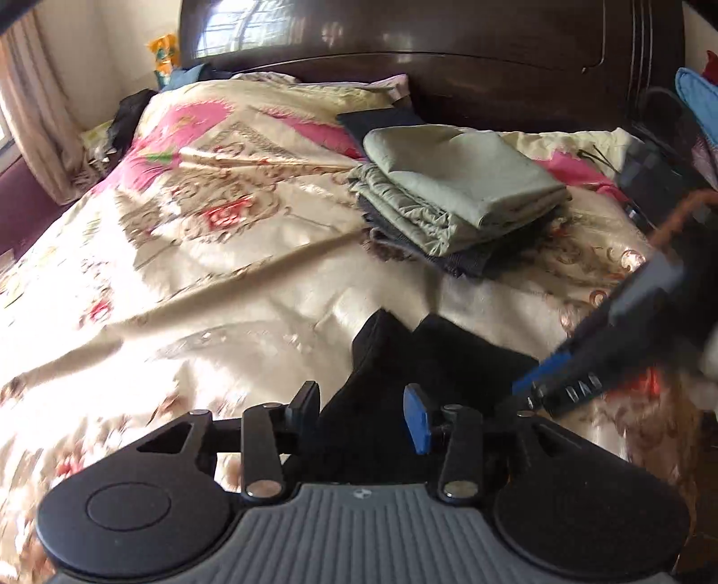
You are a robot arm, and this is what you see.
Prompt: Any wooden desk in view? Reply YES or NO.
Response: NO

